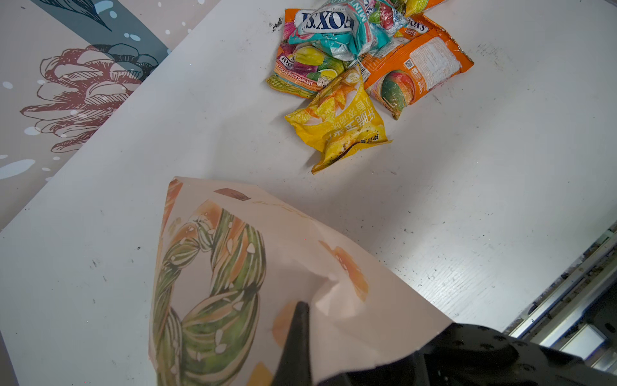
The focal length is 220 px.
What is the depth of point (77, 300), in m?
0.400
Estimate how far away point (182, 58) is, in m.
0.442
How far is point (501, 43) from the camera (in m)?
0.331
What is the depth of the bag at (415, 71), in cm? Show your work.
True size ≈ 8.7 cm
Edges: (391, 42), (430, 89)
Apparent size = √((430 − 391)² + (89 − 42)²) = 61 px
Distance from the camera = focal length × true size ÷ apparent size = 220 × 8.7 ÷ 61 = 31.4 cm
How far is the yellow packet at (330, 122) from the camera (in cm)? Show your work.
True size ≈ 11.1 cm
Edges: (300, 136), (372, 104)
Apparent size = √((372 − 300)² + (136 − 104)²) = 79 px
Distance from the camera = focal length × true size ÷ apparent size = 220 × 11.1 ÷ 79 = 30.9 cm
